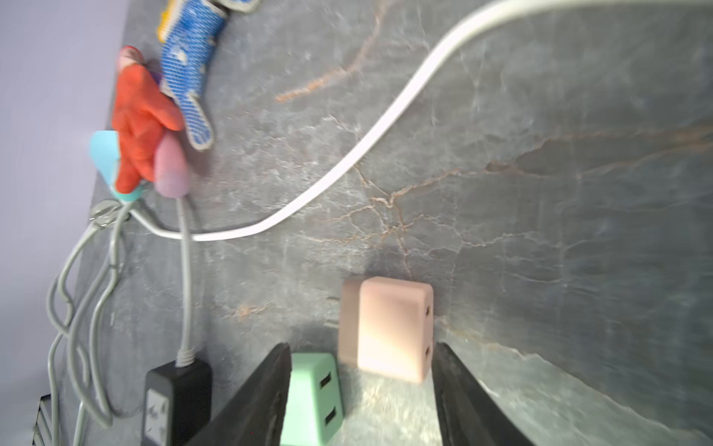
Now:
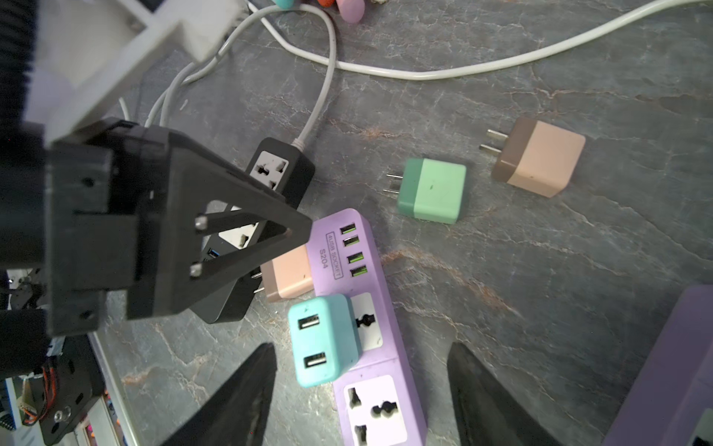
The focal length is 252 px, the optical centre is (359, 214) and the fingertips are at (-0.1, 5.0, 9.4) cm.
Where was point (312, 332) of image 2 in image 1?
out of view
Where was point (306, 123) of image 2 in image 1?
[185, 325]
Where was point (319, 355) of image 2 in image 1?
out of view
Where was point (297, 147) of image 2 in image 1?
[178, 366]
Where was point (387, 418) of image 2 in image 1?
out of view
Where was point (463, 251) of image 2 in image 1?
out of view
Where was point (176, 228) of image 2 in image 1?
out of view
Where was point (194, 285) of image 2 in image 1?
out of view
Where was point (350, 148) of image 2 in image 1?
[231, 337]
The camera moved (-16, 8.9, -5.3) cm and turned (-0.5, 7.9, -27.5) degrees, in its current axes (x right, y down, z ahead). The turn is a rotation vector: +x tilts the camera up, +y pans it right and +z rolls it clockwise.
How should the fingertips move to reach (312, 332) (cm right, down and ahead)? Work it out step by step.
Match in image 1: out of view, so can't triangulate
Estimated depth ~ 13.6 cm
Right of the camera ~ -2.5 cm
Down from the camera ~ 5.9 cm
From the fingertips = (right, down, depth) - fingertips = (-2.5, 5.9, 13.6) - (-0.1, 5.0, 9.4) = (-2.4, 0.9, 4.2) cm
Would closing now pinch that exact spot? no
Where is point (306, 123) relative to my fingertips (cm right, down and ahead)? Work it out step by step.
Match in image 1: (185, 325)
Lens distortion: small
Corrected for the turn = (185, 325) rotated by (0.5, -7.9, 27.5) degrees = (92, 223)
Shift in x = 92 - 306 = -214 px
Pixels from centre = 92 - 359 = -267 px
Depth = (focal length * move right - pixels from centre * move ahead) / shift = (252 * (-16) - (-267) * (-5.3)) / (-214) = (-4032 - 1415.1) / (-214) = -5447.1 / (-214) = 25.5 cm
Right of the camera ~ -5.4 cm
Down from the camera ~ -8.6 cm
From the fingertips = (right, down, depth) - fingertips = (-5.4, -8.6, 25.5) - (-0.1, 5.0, 9.4) = (-5.3, -13.6, 16.1) cm
Would closing now pinch that exact spot? no
